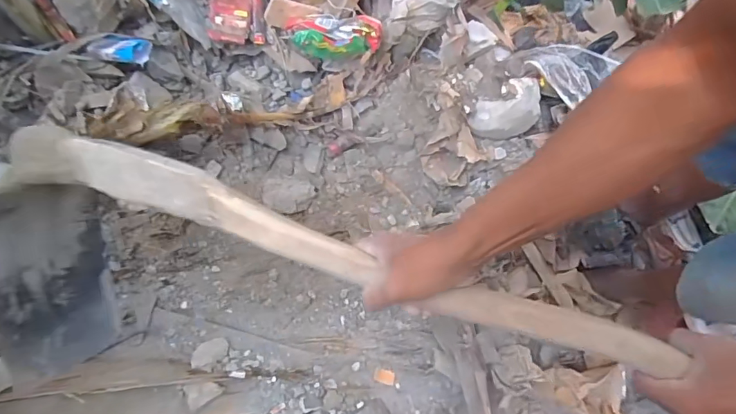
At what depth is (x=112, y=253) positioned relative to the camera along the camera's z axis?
788mm

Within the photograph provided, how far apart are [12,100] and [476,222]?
79.5 cm

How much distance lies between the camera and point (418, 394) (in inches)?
33.76

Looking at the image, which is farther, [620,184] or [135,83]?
[135,83]

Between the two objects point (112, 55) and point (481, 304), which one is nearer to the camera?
point (481, 304)

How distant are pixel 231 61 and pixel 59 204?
0.477 metres

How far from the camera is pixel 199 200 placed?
18.14 inches

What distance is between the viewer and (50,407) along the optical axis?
0.633m

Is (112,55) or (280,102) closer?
(112,55)

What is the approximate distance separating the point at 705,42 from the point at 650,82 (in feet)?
0.123

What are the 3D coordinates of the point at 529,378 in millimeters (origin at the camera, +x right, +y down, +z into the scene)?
(267, 283, 750)

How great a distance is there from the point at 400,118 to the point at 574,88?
1.069ft

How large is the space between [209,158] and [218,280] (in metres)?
0.234

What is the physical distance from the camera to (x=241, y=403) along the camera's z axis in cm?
76.9

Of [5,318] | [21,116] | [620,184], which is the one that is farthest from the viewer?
[21,116]

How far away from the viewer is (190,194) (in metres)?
0.462

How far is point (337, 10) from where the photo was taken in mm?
875

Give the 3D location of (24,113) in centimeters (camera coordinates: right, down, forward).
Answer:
(-58.3, -15.9, 77.2)

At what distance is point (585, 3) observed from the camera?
0.988 metres

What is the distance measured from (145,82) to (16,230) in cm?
43.5

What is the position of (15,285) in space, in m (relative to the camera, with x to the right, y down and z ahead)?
(-0.380, 0.085, 0.490)

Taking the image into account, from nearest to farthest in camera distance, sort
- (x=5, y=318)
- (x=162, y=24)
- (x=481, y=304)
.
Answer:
(x=481, y=304), (x=5, y=318), (x=162, y=24)

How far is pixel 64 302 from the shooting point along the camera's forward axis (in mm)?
550
